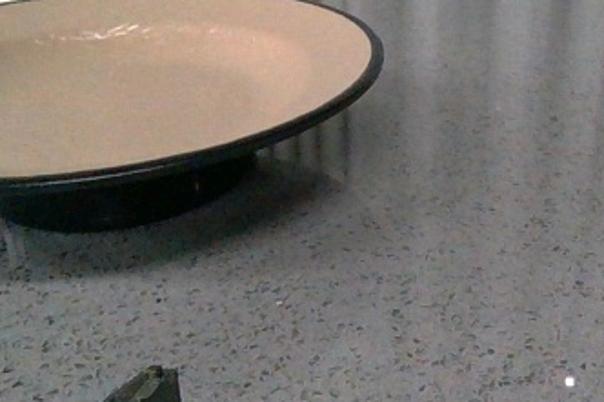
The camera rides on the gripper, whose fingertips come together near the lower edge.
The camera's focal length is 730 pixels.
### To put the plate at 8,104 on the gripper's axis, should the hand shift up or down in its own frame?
down

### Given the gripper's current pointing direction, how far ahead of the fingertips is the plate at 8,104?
8.6 in

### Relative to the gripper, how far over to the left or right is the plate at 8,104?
left 7.0 in

